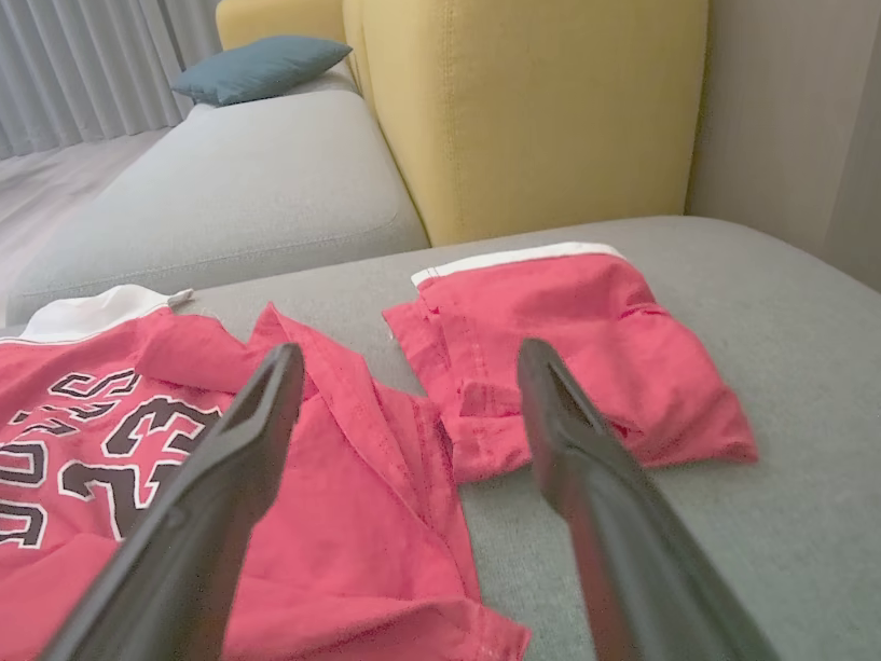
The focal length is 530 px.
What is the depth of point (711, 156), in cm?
60.4
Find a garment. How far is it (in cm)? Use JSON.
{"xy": [562, 292], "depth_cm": 31.5}
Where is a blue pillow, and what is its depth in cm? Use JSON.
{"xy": [260, 69], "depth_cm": 160.7}
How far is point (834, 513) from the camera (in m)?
0.223
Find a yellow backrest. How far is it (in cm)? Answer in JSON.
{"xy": [524, 15], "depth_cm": 51.0}
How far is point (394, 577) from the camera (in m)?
0.218
